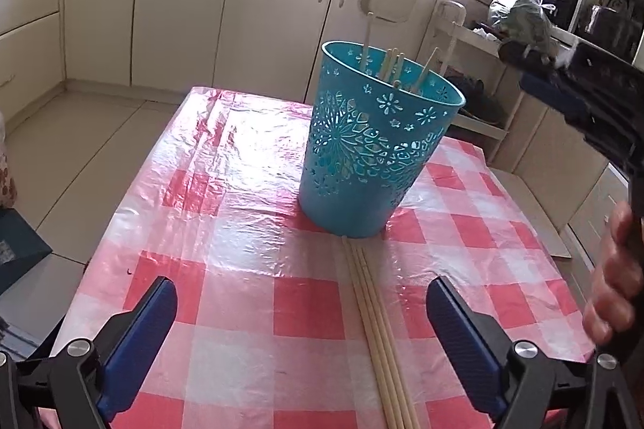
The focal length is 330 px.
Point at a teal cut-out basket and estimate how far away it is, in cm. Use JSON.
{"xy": [374, 135], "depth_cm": 25.2}
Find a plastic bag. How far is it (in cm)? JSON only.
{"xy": [514, 12], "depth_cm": 76.5}
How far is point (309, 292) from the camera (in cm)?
26.8
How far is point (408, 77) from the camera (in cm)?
32.9
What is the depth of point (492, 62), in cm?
111.3
